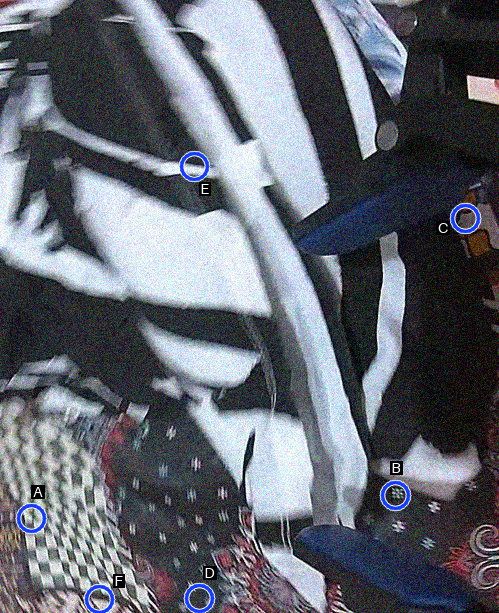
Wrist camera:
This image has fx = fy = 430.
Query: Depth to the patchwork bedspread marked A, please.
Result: 365 millimetres
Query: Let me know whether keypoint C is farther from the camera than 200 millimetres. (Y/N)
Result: N
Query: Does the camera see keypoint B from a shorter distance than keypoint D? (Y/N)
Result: Y
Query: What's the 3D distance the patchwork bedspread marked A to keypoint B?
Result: 370 millimetres
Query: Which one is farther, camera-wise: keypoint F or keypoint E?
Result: keypoint F
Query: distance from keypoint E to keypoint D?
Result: 246 millimetres
